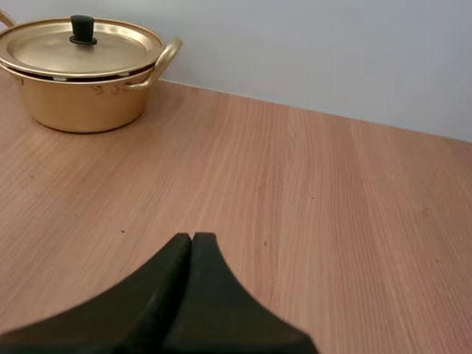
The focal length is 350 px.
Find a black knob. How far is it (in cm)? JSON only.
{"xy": [82, 24], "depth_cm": 35.3}
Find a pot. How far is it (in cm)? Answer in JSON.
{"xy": [84, 71], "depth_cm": 31.9}
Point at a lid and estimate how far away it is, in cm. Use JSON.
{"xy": [80, 45], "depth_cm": 35.8}
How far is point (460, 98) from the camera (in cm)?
44.8
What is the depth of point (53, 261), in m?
0.24
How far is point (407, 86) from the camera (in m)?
0.45
